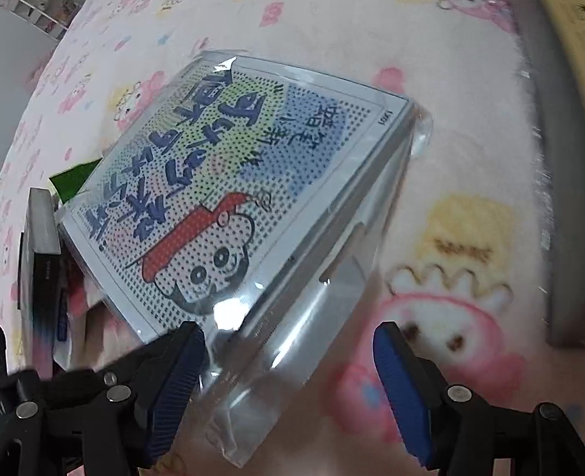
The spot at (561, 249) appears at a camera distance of 0.10 metres.
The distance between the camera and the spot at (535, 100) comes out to 0.12 metres.
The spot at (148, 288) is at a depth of 0.15 metres.
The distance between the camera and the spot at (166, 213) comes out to 0.16 metres.
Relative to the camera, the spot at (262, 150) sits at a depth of 0.16 metres.
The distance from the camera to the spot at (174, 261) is 0.15 metres.
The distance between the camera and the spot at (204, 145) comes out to 0.17 metres.
